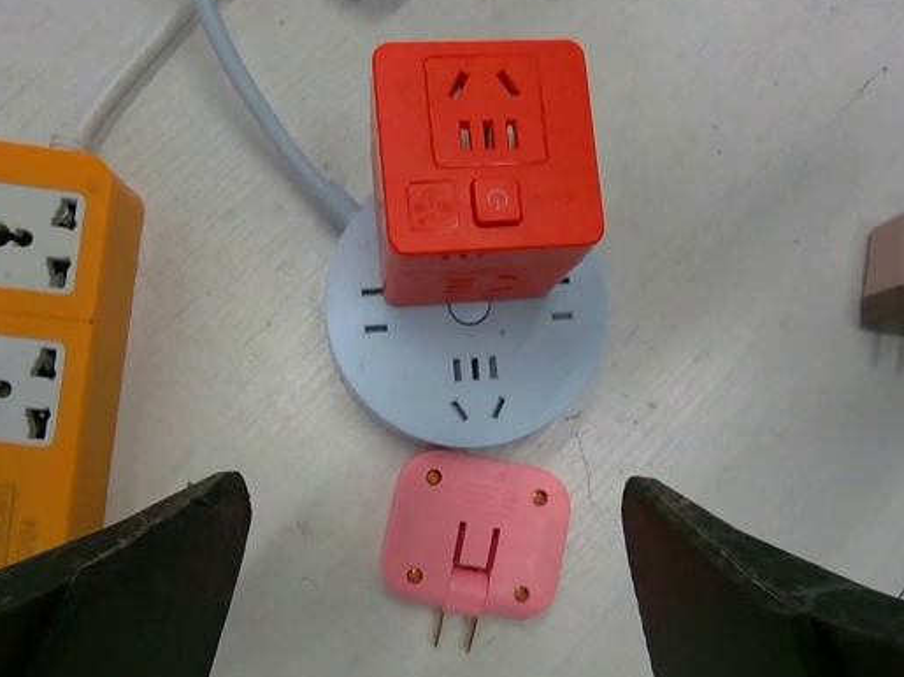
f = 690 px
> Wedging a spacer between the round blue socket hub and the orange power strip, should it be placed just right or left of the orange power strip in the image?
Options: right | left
right
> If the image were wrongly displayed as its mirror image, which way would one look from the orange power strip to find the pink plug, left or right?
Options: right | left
left
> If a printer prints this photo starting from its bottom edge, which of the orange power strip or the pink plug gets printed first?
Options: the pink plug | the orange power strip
the pink plug
